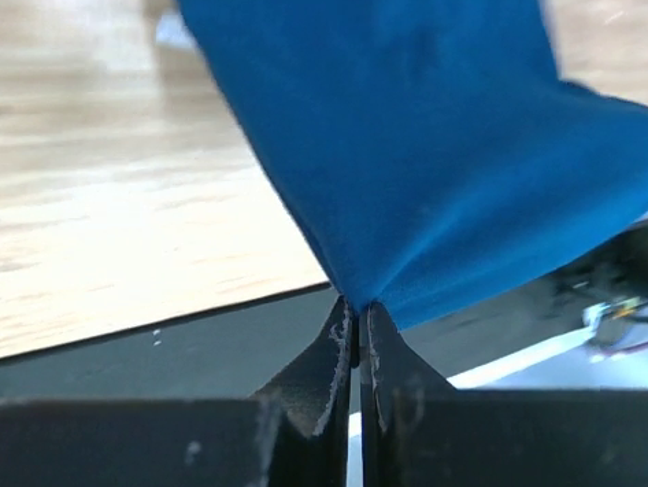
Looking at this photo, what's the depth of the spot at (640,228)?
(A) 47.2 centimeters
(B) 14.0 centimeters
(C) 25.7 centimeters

(A) 47.2 centimeters

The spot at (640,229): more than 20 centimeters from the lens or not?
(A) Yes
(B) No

(A) Yes

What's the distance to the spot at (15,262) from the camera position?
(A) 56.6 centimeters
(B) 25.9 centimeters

(B) 25.9 centimeters

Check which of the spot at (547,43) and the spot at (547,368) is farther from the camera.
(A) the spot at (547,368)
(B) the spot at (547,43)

(A) the spot at (547,368)

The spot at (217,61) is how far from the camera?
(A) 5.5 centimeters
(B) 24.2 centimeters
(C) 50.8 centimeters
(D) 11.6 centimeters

(B) 24.2 centimeters

